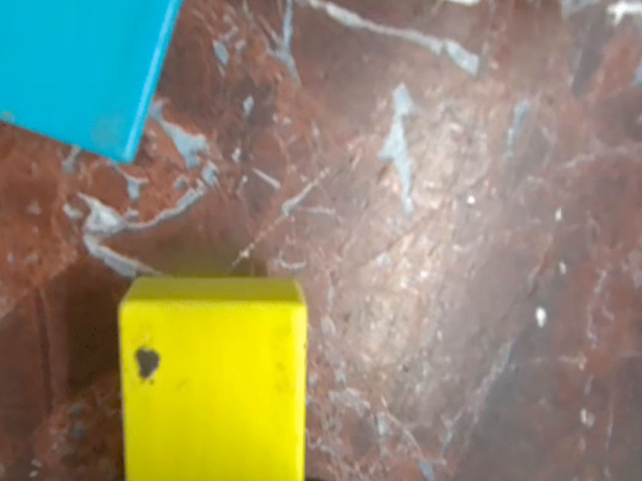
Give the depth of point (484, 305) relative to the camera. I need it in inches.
Depth: 4.4 in.

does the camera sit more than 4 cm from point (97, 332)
Yes.

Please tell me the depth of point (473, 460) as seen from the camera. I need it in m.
It's roughly 0.121 m from the lens.

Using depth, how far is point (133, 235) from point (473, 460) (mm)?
Estimated: 86 mm.

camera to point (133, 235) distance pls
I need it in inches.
About 3.4 in from the camera.

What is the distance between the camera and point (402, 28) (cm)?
It's roughly 9.3 cm from the lens.

